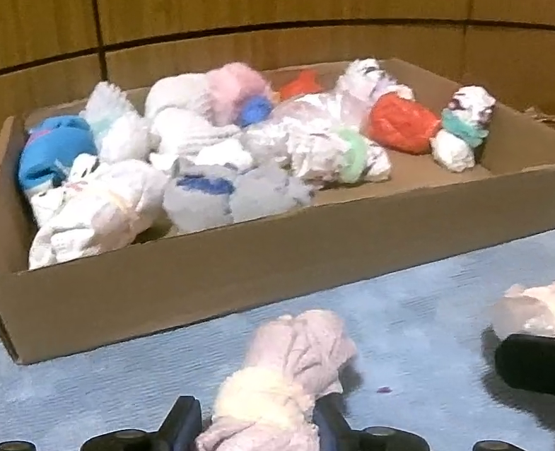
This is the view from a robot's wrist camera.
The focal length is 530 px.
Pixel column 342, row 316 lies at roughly 9.0 inches from the camera.
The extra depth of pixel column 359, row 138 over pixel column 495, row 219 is 2.2 inches.
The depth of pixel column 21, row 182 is 11.1 inches.
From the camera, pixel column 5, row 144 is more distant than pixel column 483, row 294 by 2.1 inches.
